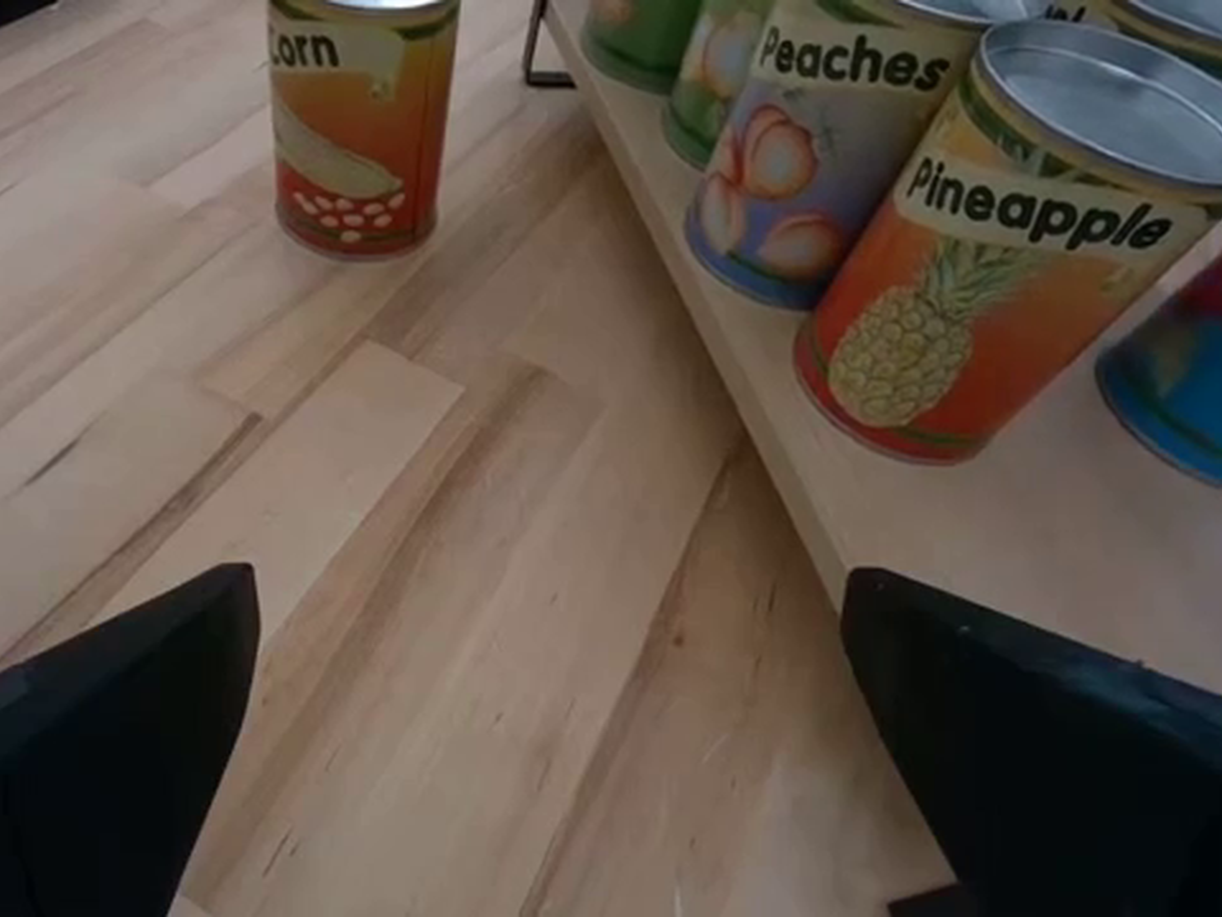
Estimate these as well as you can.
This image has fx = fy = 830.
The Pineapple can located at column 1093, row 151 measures 6.5 centimeters across.
